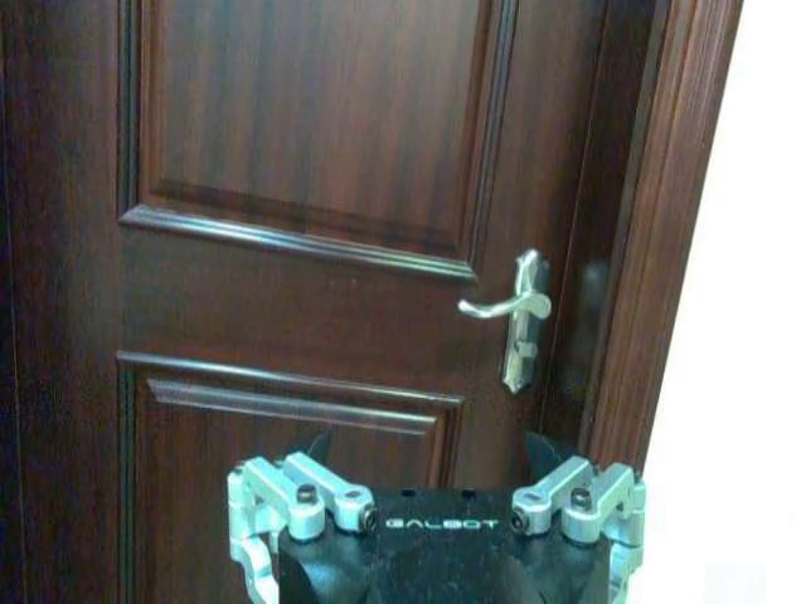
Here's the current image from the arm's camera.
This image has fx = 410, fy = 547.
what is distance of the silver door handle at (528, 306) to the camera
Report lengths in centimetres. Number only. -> 49.5
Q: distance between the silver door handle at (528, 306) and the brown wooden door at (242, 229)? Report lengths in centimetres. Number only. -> 35.3
